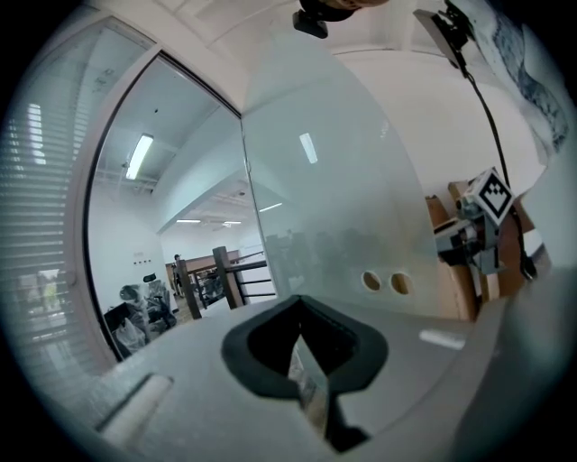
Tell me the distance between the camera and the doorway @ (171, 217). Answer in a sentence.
Relative to the camera, the doorway @ (171, 217) sits at a depth of 6.6 ft.

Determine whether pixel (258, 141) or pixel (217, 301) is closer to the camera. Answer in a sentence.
Between pixel (258, 141) and pixel (217, 301), the one closer to the camera is pixel (258, 141).

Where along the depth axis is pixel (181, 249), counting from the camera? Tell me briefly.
The depth of pixel (181, 249) is 9.0 ft.

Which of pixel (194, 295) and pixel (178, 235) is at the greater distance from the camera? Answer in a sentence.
Ranking pixel (194, 295) and pixel (178, 235) by depth, the farther comes out as pixel (178, 235).

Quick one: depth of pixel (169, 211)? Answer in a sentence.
In this image, the depth of pixel (169, 211) is roughly 6.7 ft.

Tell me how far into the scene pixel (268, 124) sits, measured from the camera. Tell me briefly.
In camera coordinates, pixel (268, 124) has a depth of 2.6 ft.

